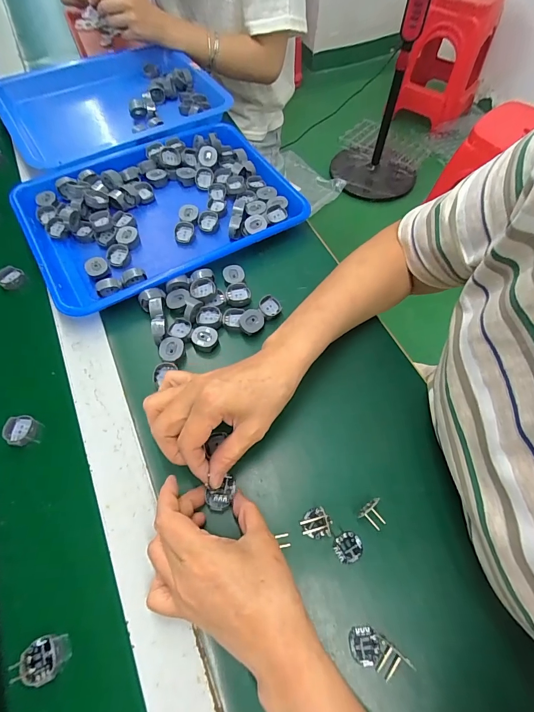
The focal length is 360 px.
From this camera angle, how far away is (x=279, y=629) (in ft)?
0.75

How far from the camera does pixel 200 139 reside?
1.754 feet

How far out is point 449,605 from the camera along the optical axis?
29.0 cm

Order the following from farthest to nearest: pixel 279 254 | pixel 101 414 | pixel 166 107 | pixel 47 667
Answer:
pixel 166 107
pixel 279 254
pixel 101 414
pixel 47 667

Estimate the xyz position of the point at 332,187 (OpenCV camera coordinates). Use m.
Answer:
(0.291, -0.744, 1.585)

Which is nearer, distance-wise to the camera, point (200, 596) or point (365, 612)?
point (200, 596)

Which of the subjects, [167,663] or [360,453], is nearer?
[167,663]

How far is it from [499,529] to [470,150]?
1.26m

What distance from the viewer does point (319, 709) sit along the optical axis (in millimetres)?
210

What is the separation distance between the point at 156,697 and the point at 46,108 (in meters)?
0.83

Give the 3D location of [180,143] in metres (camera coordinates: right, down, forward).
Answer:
(-0.126, -0.309, 0.523)

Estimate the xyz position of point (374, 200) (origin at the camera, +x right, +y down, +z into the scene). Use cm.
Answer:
(48.2, -69.4, 160.3)

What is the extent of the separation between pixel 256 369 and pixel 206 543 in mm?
133

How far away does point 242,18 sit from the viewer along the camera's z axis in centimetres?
66.1

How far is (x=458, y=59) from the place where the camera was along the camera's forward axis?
5.275 ft

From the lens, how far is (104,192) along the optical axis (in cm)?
48.0

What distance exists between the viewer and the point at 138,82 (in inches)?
26.12

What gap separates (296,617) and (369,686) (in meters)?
0.10

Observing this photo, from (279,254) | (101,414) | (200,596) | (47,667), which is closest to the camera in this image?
(200,596)

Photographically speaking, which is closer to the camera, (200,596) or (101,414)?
(200,596)

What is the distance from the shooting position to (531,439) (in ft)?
0.79

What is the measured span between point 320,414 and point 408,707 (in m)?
0.23

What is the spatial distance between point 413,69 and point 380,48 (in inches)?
25.10
